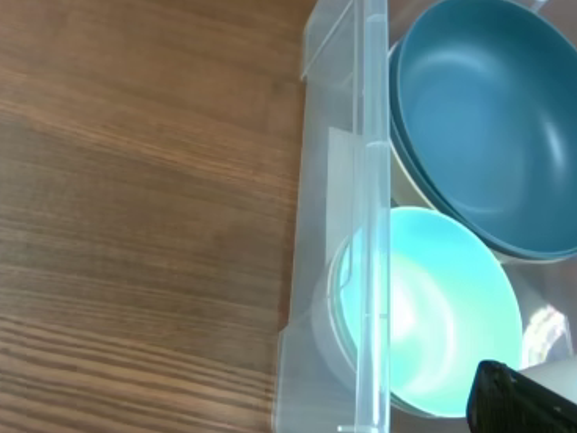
**Question:** I need the actual distance from pixel column 284, row 79 to pixel column 275, row 239, not the on-screen one. (Unit: inches)
**Answer:** 5.5 inches.

**Question:** I need the actual distance from pixel column 203, row 391 to pixel column 248, row 422, not the on-screen one. (Unit: inches)
**Answer:** 1.3 inches.

**Question:** I need the actual distance from pixel column 439, row 99 to pixel column 325, row 77, not the on-screen one. (Unit: inches)
**Answer:** 4.3 inches.

